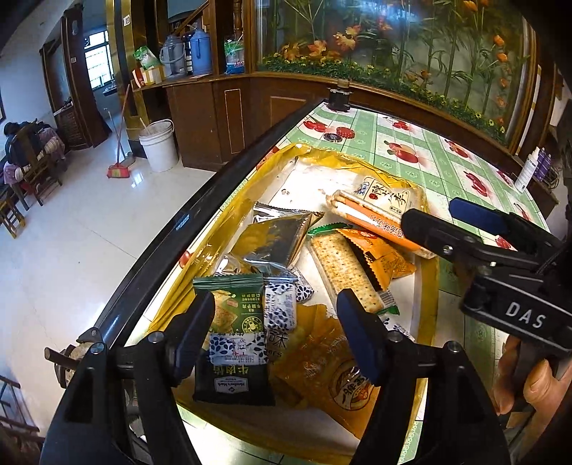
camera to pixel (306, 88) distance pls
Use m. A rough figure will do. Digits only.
1.07
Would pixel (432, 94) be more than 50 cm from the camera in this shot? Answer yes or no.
yes
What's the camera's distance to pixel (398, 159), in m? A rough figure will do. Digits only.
0.35
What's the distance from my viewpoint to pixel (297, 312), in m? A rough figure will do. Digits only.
0.15
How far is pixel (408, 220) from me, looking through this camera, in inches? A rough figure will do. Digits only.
4
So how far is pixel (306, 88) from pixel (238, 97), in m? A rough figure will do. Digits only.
0.44
